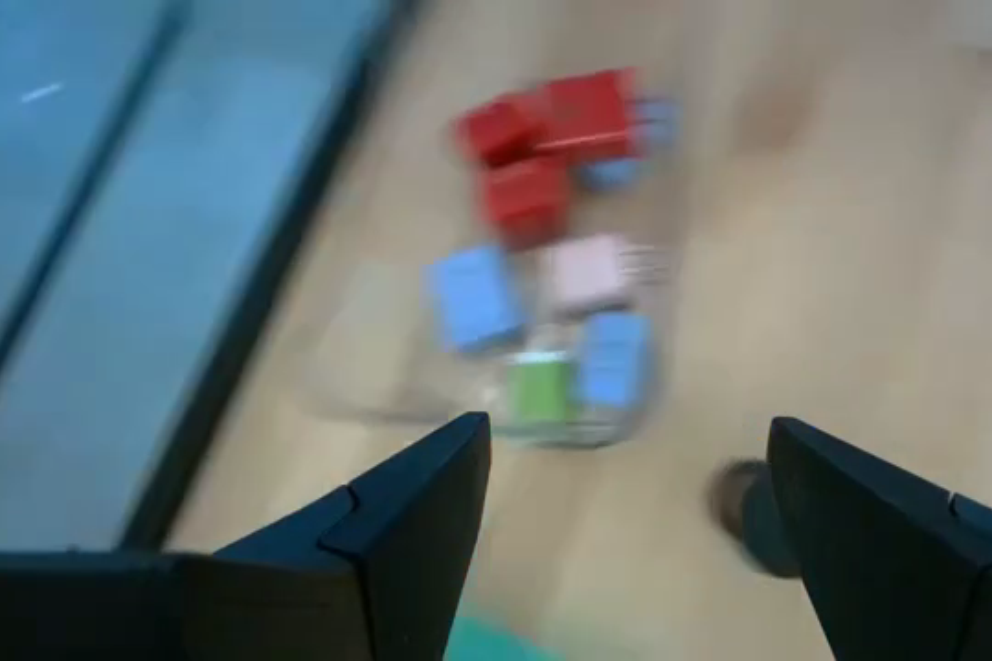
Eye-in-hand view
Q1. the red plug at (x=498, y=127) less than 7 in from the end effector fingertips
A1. no

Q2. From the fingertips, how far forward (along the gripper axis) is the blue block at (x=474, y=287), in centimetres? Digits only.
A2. 24.2

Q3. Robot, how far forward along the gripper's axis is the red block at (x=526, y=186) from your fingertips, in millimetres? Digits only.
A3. 239

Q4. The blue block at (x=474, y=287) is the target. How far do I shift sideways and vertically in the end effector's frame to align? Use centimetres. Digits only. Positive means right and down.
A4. -6.8, 3.7

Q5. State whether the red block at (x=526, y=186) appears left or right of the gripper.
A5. left

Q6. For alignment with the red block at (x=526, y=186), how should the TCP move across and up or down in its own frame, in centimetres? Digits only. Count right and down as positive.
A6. -3.6, -2.1

